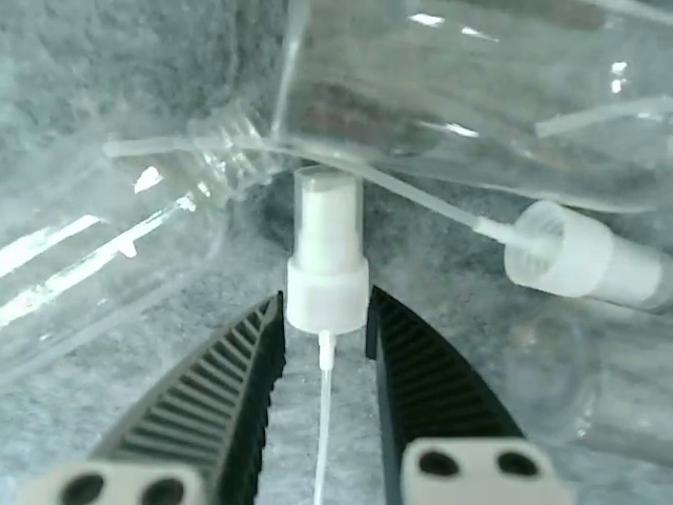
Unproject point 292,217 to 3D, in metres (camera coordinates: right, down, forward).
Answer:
(-0.013, -0.011, 0.144)

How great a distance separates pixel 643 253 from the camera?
0.132 metres

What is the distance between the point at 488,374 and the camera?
16.5 cm

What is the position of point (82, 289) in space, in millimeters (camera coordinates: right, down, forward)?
(-82, 11, 154)

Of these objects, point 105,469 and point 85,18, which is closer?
point 105,469

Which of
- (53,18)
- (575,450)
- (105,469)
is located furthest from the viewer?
(575,450)

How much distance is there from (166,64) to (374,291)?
83 mm

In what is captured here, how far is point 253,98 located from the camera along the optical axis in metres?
0.131

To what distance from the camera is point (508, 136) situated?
0.132m

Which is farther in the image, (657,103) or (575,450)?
(575,450)

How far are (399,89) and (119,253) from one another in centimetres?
9.8

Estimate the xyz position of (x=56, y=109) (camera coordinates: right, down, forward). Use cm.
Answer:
(-7.8, -4.1, 13.3)

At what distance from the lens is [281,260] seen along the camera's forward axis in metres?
0.149

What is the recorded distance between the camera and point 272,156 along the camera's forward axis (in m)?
0.136

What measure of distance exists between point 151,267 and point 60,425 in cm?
7.7

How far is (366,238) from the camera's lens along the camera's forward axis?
0.146 meters

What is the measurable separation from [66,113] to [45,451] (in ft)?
0.421

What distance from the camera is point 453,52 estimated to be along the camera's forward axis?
12.4 centimetres

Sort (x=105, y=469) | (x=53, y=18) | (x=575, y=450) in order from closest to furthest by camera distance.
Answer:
(x=105, y=469) → (x=53, y=18) → (x=575, y=450)

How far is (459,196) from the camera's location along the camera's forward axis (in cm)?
14.0

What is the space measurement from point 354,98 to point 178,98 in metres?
0.049

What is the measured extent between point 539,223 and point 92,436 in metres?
0.171
